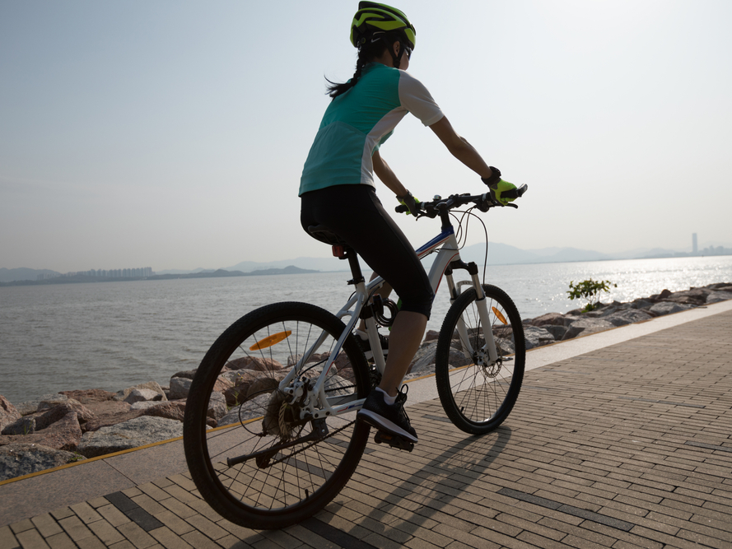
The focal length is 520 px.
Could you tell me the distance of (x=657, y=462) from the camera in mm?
2648

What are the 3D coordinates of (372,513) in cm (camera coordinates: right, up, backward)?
(3, -103, -223)

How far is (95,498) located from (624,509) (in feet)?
7.64

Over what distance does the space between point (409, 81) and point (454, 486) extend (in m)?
1.90

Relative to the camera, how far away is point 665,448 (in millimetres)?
2825

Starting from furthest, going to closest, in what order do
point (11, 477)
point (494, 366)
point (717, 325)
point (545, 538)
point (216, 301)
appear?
point (216, 301)
point (717, 325)
point (494, 366)
point (11, 477)
point (545, 538)

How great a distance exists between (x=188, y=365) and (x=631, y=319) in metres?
11.1

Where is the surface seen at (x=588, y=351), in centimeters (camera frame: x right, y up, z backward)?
(257, -88, -598)

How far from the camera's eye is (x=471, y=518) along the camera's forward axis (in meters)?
2.13

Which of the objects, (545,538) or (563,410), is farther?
(563,410)

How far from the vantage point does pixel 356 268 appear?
245 centimetres

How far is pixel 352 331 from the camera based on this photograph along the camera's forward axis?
242cm

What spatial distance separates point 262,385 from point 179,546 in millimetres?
721

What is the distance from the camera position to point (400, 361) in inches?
93.4

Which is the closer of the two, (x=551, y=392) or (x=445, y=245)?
(x=445, y=245)

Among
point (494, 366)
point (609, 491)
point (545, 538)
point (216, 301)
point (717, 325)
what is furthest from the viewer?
point (216, 301)

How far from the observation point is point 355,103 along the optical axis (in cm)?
233

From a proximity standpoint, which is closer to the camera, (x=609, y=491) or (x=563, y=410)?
(x=609, y=491)

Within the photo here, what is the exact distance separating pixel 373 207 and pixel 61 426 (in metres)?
4.09

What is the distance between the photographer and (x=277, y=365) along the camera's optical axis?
6.74 m

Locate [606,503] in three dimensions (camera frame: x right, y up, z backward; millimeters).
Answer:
(1029, -980, -2219)

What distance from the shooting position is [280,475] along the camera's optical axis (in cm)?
256

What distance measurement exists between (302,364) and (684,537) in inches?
62.7
